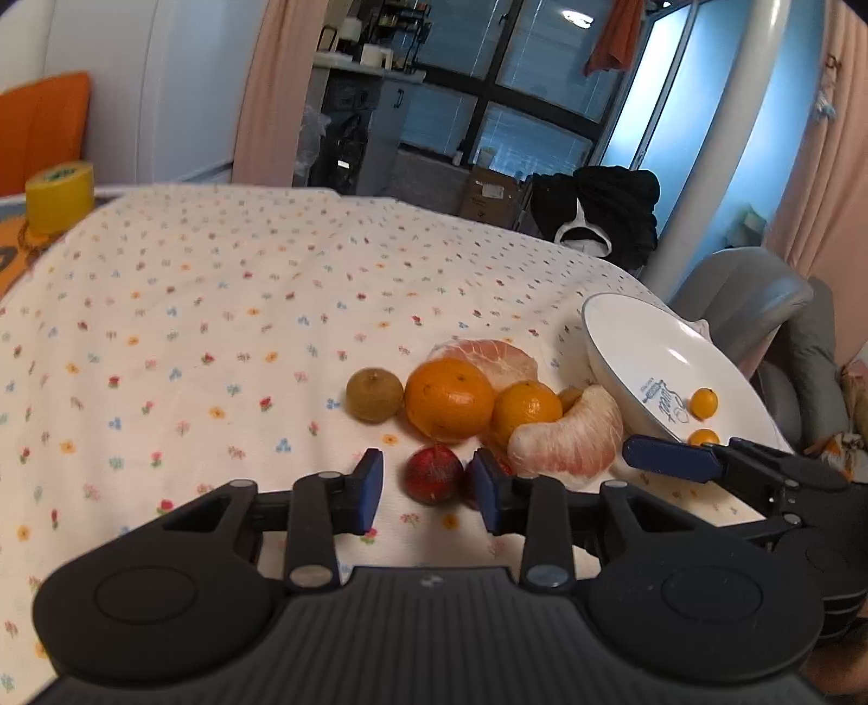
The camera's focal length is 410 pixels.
Does the red fruit located at (432,473) stretch wider than 9 millimetres? (Y/N)
Y
Can you estimate how far the brown round fruit located at (375,392) is from the small round orange fruit located at (447,395)? Use a full sentence.
The small round orange fruit located at (447,395) and the brown round fruit located at (375,392) are 34 millimetres apart.
How long would a straight line from the white plate located at (646,356) to the red fruit located at (432,473) be? Use a full sentence.
distance from the white plate located at (646,356) to the red fruit located at (432,473) is roughly 252 millimetres
the brown round fruit located at (375,392) how wide
Use a full sentence.
The width across the brown round fruit located at (375,392) works out to 27 millimetres.
